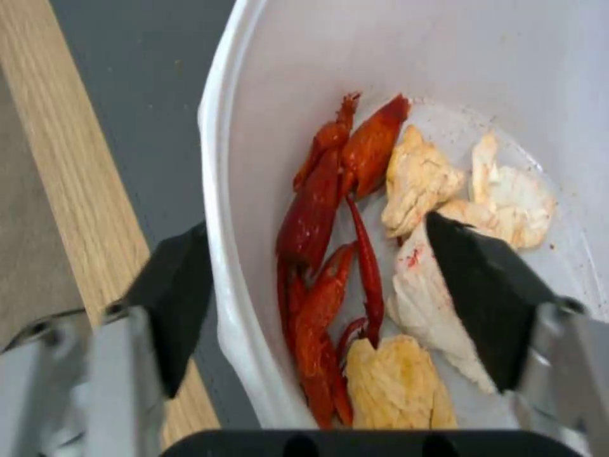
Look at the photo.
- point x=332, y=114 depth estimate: 6.9 in
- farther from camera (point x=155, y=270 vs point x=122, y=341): point x=155, y=270
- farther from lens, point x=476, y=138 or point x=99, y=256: point x=476, y=138
